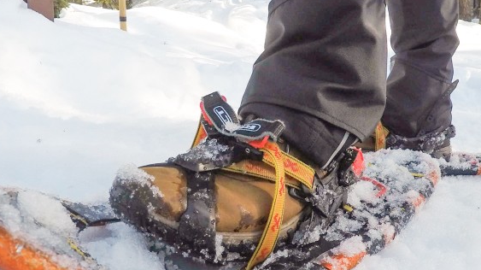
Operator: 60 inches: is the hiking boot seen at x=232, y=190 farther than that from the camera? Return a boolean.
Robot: false
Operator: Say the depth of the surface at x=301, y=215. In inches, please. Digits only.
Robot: 26.7
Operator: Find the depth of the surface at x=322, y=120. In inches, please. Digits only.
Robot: 26.7
